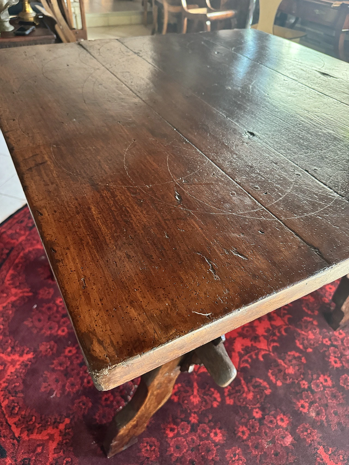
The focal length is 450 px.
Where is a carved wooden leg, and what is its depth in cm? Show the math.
Pixel: (162, 392)
Edges: (104, 443), (223, 346)
Apparent size = √((223 - 104)² + (443 - 346)²) = 154 px
Physical size ≈ 33.9 cm
Depth = focal length · physical size / apparent size = 450 · 33.9 / 154 = 99.1 cm
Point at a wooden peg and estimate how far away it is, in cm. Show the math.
Pixel: (217, 361)
Edges: (206, 343), (229, 383)
Apparent size = √((229 - 206)² + (383 - 343)²) = 46 px
Physical size ≈ 10.1 cm
Depth = focal length · physical size / apparent size = 450 · 10.1 / 46 = 98.8 cm
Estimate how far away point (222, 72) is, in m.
1.305
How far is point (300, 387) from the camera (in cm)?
125.4
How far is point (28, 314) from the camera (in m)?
1.368
